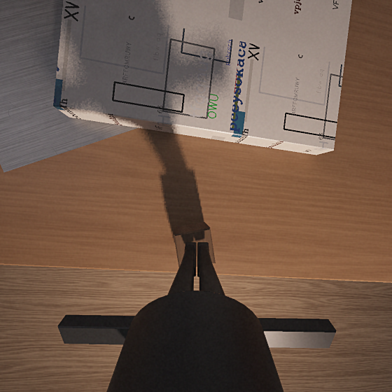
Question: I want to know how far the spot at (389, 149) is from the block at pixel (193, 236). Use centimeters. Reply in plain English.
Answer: The 3D distance between the spot at (389, 149) and the block at pixel (193, 236) comes to 26.0cm.

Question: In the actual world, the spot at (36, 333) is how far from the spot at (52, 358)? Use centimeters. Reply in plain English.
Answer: The spot at (36, 333) and the spot at (52, 358) are 14.0cm apart.

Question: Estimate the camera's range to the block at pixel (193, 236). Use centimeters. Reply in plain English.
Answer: The block at pixel (193, 236) sits 14.7cm from the camera.

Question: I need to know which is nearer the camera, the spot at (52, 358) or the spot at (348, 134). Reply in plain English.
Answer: In the depth comparison of the spot at (52, 358) and the spot at (348, 134), the closer one is the spot at (348, 134).

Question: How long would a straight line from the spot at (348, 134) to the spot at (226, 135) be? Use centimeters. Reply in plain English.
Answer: A string stretched from the spot at (348, 134) to the spot at (226, 135) would measure 15.4cm.

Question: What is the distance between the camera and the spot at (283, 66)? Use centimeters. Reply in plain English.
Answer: Measured from the camera, the spot at (283, 66) is 16.2cm away.

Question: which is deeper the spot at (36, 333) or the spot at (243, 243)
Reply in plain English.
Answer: Checking the spot at (36, 333) against the spot at (243, 243), the farther from the camera turns out to be the spot at (36, 333).

